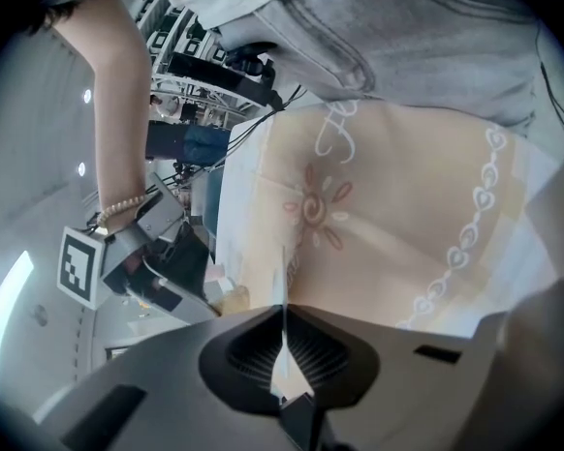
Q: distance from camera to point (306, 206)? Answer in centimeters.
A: Somewhere near 16.2 centimeters.
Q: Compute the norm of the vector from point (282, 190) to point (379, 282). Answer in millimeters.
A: 153 millimeters or so.
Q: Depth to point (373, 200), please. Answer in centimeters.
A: It's roughly 10.7 centimeters from the lens.
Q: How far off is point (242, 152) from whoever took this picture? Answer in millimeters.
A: That's 285 millimeters.
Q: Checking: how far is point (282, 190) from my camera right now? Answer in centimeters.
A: It's 19.3 centimeters away.
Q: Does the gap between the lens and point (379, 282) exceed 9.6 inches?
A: no
